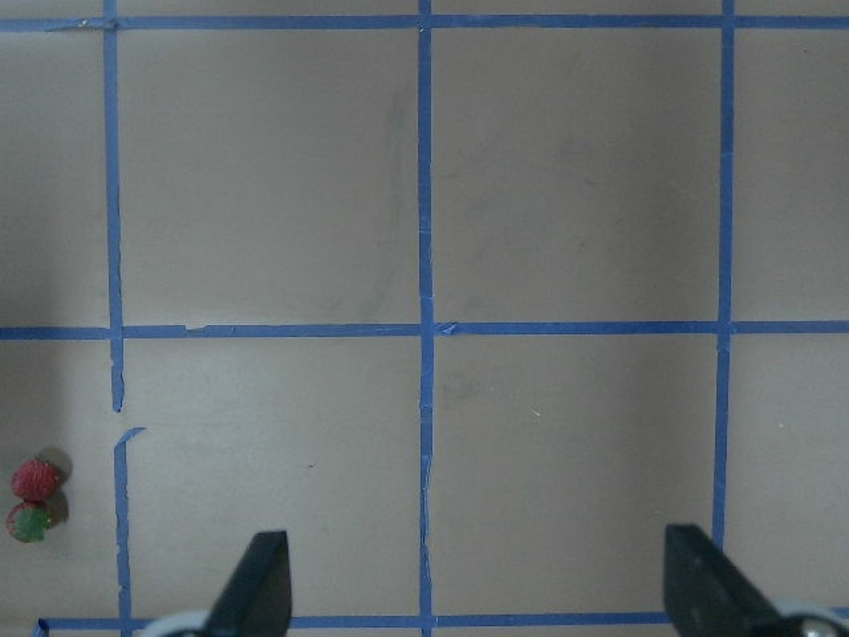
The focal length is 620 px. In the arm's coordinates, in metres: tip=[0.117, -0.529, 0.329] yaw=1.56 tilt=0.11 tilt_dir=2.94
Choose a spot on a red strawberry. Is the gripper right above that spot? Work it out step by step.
Red strawberry: pixel (36, 481)
Spot straight below the gripper: (437, 396)
Gap right in the picture ≈ -0.309 m
Gap up in the picture ≈ -0.057 m
Picture right, in the arm's axes = (cos(yaw), sin(yaw)) = (cos(1.56), sin(1.56)) = (0.011, 1.000)
Picture up, in the arm's axes = (-sin(yaw), cos(yaw)) = (-1.000, 0.011)
Move = gap right × picture right + gap up × picture up = -0.309 × (0.011, 1.000) + (-0.057) × (-1.000, 0.011) = (0.054, -0.310) m
New position = tip + move = (0.117, -0.529) + (0.054, -0.310) = (0.171, -0.839) m
Length of the move = √(0.054² + (-0.310)²) = 0.315 m
Lined up (within 0.02 m)? 0.315 ≥ 0.02, so no
